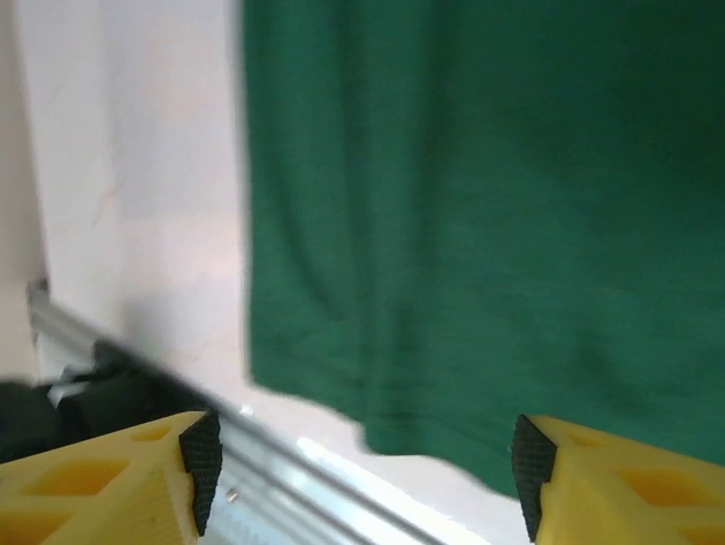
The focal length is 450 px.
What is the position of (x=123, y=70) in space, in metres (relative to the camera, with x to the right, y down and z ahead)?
(-0.191, -0.161, 0.358)

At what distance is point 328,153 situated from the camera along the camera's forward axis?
0.238 m

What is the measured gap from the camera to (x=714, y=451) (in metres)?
0.154

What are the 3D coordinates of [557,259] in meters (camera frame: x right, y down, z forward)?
(0.076, -0.005, 0.177)

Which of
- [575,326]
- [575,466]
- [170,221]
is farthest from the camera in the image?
[170,221]

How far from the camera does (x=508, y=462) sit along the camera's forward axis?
203mm

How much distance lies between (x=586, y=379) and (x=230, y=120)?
0.809ft

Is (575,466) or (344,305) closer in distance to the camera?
(575,466)

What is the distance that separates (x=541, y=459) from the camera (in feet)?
0.265

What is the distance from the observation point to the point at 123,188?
0.391 m

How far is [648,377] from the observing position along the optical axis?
0.534ft

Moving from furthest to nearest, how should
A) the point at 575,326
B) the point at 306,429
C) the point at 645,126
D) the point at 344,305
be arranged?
the point at 306,429
the point at 344,305
the point at 575,326
the point at 645,126

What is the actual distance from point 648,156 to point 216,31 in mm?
253

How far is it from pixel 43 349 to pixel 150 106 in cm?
43.1

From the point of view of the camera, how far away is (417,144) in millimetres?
206

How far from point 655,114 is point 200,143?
265mm

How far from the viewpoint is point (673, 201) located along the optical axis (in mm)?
151

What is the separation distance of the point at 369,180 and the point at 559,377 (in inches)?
4.88

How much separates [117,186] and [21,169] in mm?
259

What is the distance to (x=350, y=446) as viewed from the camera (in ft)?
0.884

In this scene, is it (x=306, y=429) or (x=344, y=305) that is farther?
(x=306, y=429)

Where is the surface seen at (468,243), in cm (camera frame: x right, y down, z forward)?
(4.7, -1.3, 19.8)

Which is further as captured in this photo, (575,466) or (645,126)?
(645,126)
